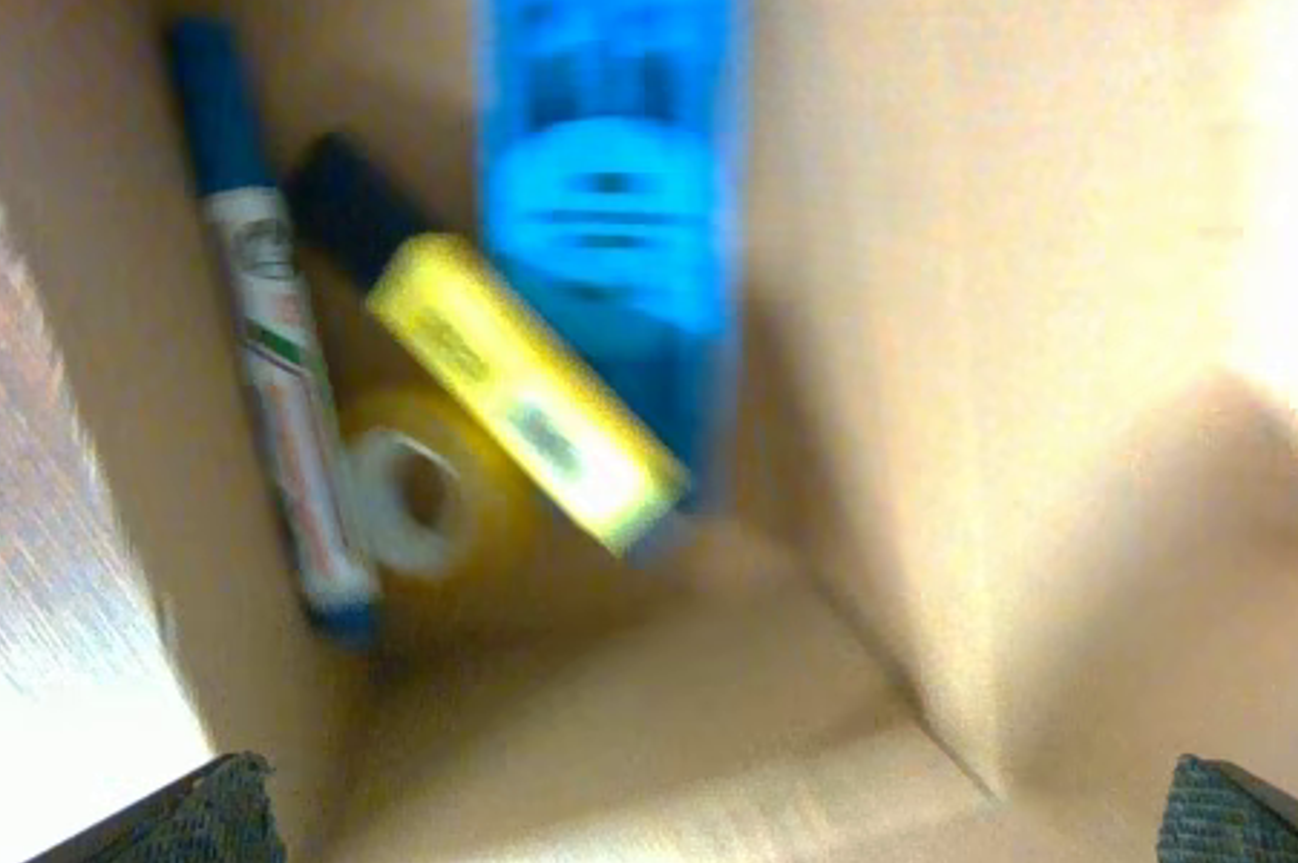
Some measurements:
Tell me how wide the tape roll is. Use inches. approx. 1.6 in
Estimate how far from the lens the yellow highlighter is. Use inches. approx. 8.2 in
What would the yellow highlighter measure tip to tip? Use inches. approx. 4.7 in
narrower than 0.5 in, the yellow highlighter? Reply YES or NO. NO
